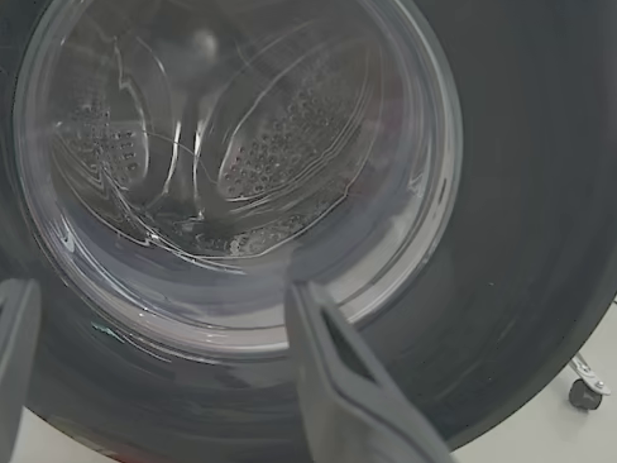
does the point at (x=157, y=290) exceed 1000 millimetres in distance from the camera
no
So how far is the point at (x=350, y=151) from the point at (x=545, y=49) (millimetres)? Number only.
155
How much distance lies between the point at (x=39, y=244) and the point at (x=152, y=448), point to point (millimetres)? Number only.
173
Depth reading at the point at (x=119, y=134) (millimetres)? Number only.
452
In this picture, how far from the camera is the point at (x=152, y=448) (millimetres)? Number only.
432
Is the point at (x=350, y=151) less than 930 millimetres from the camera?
yes
